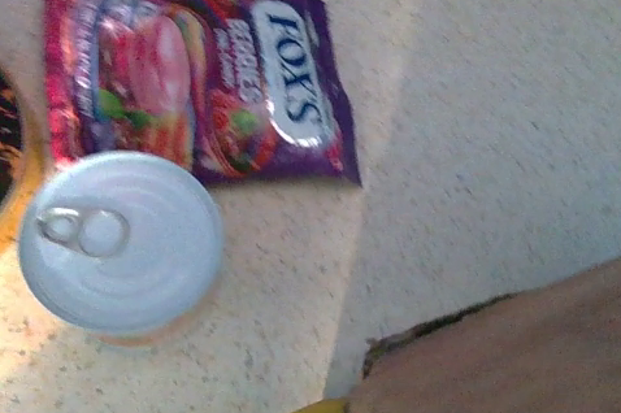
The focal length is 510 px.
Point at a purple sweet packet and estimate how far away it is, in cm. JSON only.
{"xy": [220, 83], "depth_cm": 26.3}
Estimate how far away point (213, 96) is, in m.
0.262
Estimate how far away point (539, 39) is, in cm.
38.1
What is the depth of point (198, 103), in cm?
26.4
